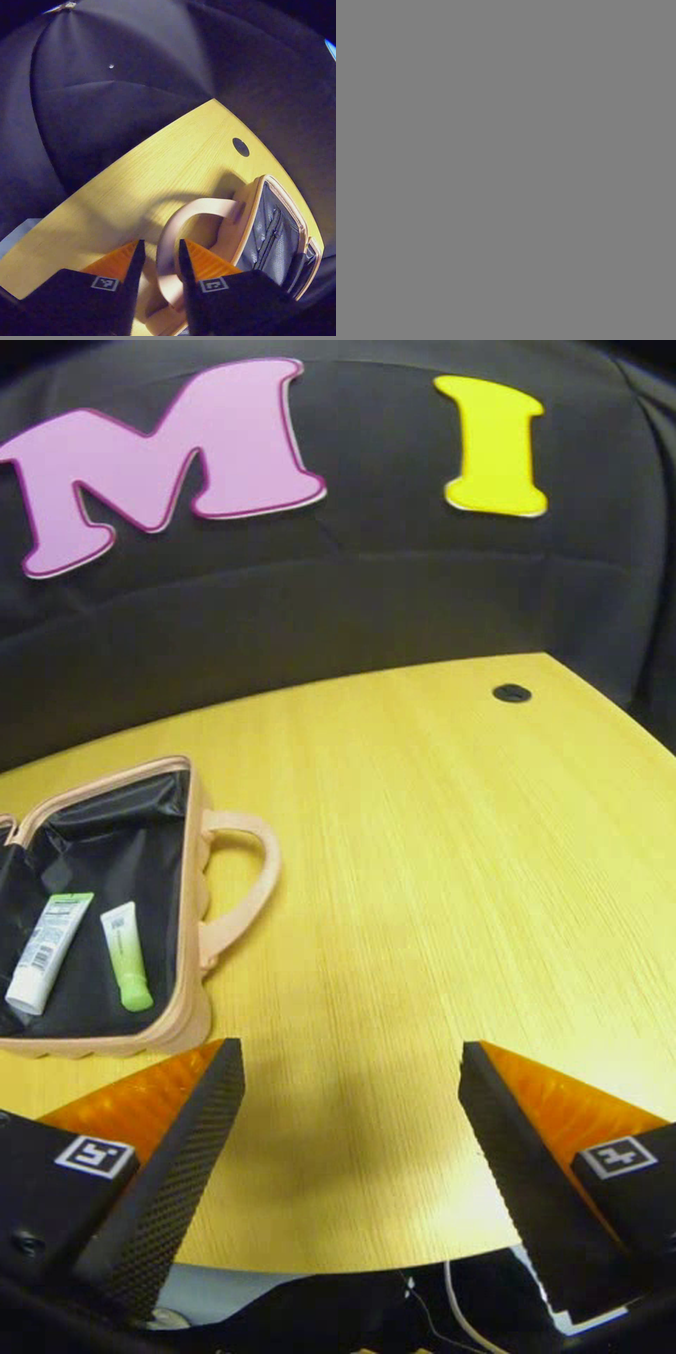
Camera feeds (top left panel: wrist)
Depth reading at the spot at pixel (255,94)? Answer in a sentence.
The camera sees the spot at pixel (255,94) at a depth of 31.0 cm.
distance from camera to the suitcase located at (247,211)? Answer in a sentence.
The depth at the suitcase located at (247,211) is 15.5 cm.
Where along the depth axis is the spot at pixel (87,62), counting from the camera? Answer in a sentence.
The spot at pixel (87,62) sits 23.2 cm from the camera.
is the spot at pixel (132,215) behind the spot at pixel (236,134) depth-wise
No
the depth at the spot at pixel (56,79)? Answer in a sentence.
In camera coordinates, the spot at pixel (56,79) has a depth of 22.0 cm.
